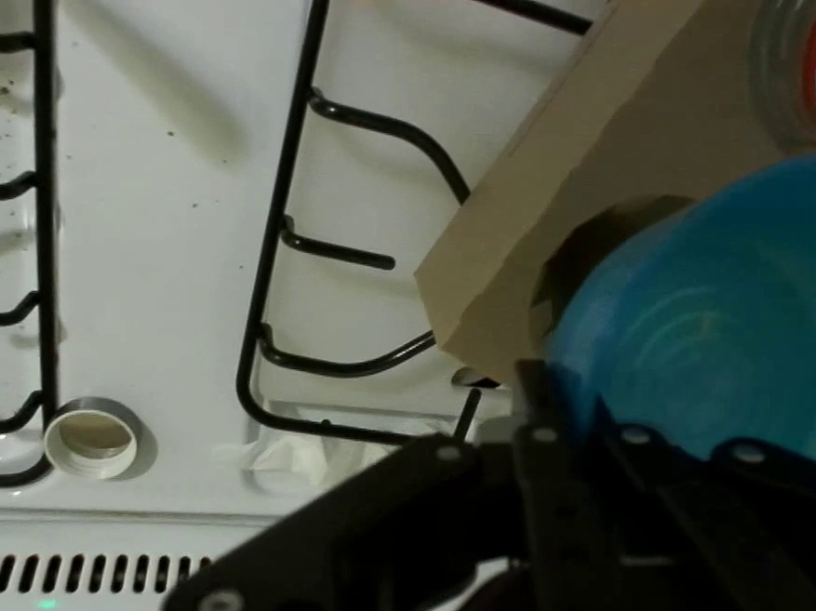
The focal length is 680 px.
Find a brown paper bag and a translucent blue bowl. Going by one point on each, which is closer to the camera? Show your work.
Brown paper bag: pixel (643, 131), depth ~ 22.5 cm
Translucent blue bowl: pixel (792, 322), depth ~ 19.8 cm
Compare the depths: 19.8 < 22.5
Answer: translucent blue bowl
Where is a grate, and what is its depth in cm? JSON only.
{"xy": [101, 573], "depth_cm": 36.3}
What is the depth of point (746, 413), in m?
0.21
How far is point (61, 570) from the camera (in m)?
0.35
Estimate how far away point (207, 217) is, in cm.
32.8
